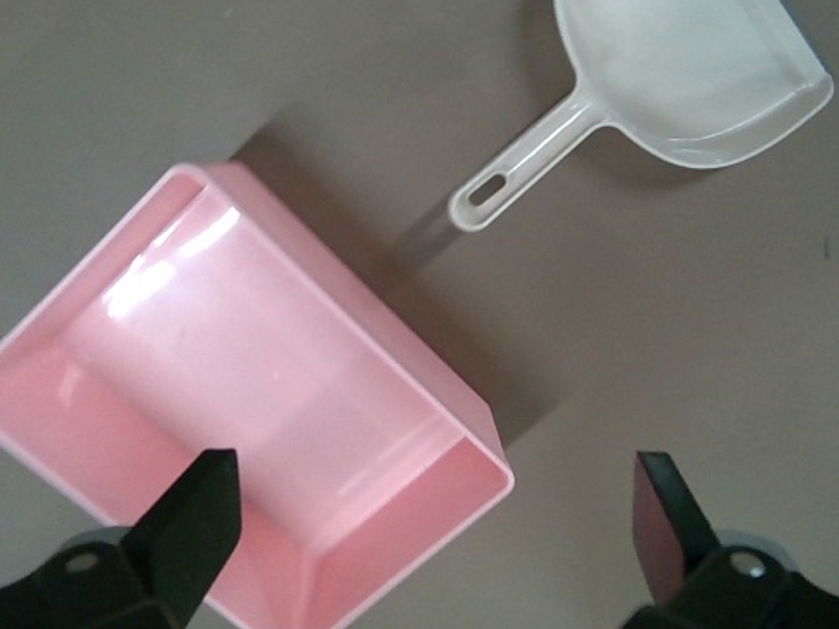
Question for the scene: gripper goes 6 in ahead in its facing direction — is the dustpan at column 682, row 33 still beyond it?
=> Yes
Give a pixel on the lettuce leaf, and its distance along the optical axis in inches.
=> Not found
